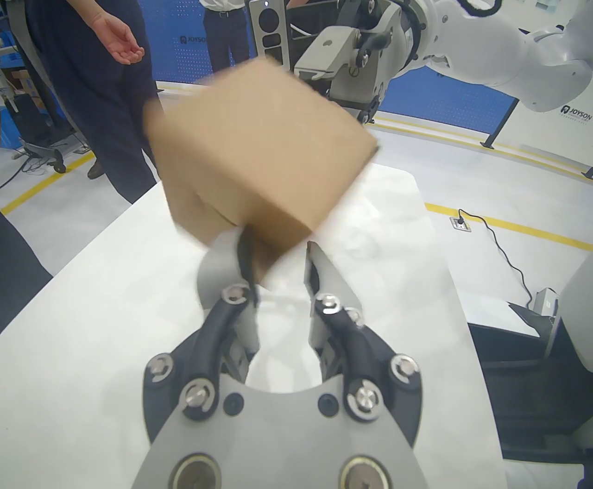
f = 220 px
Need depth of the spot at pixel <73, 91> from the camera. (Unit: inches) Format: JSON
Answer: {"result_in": 23.5}
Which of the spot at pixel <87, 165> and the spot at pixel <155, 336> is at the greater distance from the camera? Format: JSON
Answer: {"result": "spot at pixel <87, 165>"}
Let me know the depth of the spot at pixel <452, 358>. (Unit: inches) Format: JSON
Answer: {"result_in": 11.2}
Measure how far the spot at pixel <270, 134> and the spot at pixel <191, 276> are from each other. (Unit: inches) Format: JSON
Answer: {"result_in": 10.5}
